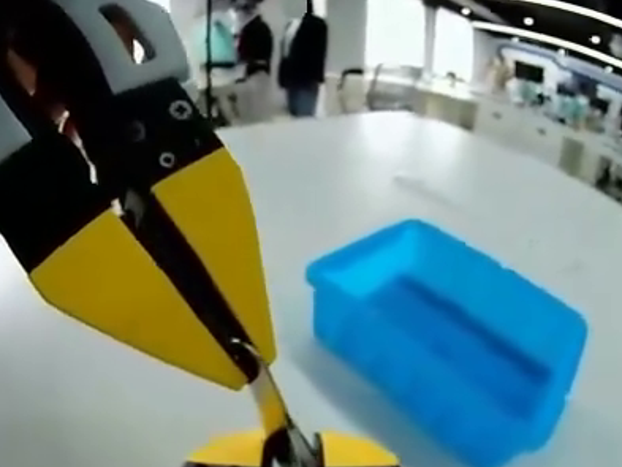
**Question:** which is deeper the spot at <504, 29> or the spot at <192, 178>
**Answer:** Measured from the camera, the farther of the spot at <504, 29> and the spot at <192, 178> is the spot at <504, 29>.

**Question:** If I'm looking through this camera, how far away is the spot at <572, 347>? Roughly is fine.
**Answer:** The range from the camera to the spot at <572, 347> is 16 cm.

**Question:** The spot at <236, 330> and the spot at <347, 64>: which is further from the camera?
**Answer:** Between the spot at <236, 330> and the spot at <347, 64>, the one lying at greater depth is the spot at <347, 64>.

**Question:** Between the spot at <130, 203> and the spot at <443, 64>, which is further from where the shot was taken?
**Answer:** In this photo, of the spot at <443, 64> and the spot at <130, 203>, the more distant one is the spot at <443, 64>.

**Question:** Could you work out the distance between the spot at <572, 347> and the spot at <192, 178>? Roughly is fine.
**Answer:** Taking depth into account, the spot at <572, 347> and the spot at <192, 178> are 23 cm apart.

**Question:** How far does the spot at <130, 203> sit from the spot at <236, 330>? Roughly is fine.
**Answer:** The distance separating the spot at <236, 330> and the spot at <130, 203> is roughly 4 cm.

